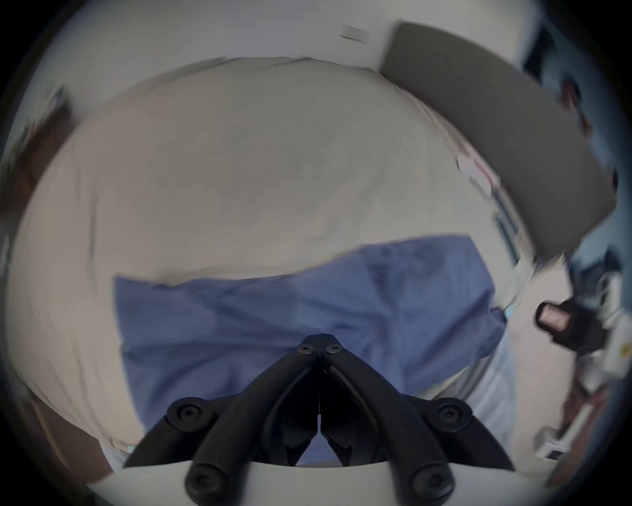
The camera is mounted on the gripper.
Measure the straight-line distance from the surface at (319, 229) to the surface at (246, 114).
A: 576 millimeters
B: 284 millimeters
B: 284 millimeters
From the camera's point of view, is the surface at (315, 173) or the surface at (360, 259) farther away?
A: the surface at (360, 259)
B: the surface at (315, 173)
B: the surface at (315, 173)
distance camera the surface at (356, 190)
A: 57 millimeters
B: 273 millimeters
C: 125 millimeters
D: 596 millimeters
B: 273 millimeters
